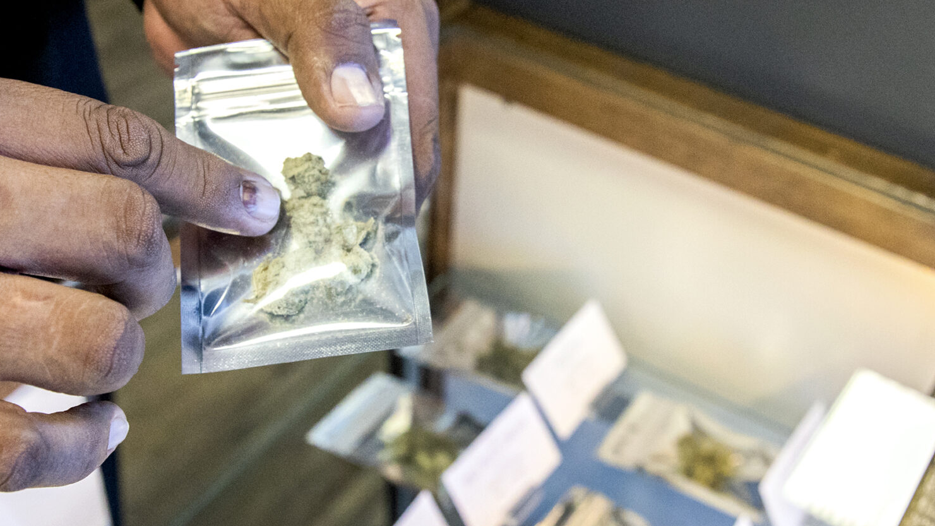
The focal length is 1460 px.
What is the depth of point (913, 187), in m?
0.65
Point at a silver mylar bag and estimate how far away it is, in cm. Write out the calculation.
Position in the image: (357, 208)
Edge pixels: (273, 47), (315, 353)
Span in pixels = √((315 − 273)² + (353 − 47)²) = 309 px
True span ≈ 9.8 cm
Depth = focal length × true span ÷ span in pixels = 1460 × 9.8 ÷ 309 = 46.3 cm
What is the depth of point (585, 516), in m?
0.71
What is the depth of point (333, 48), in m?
0.46
